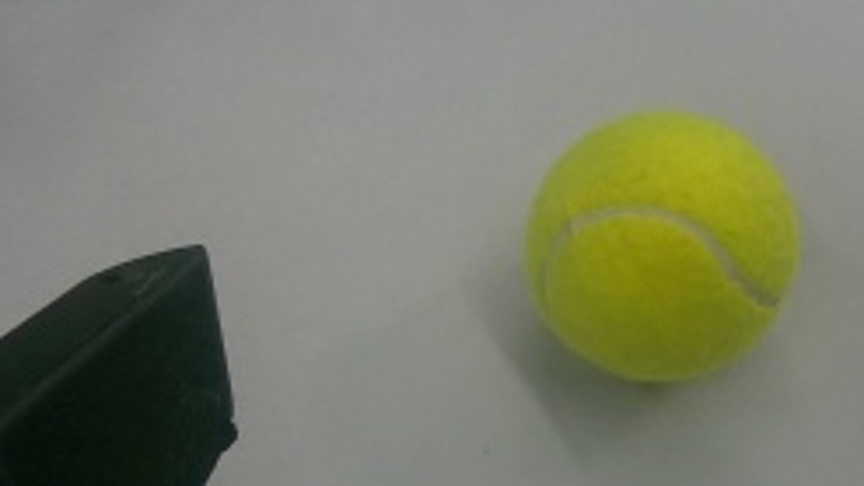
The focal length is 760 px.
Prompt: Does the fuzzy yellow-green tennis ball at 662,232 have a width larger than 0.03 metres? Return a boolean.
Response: true

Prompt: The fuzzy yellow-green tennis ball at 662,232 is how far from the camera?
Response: About 0.161 metres from the camera.

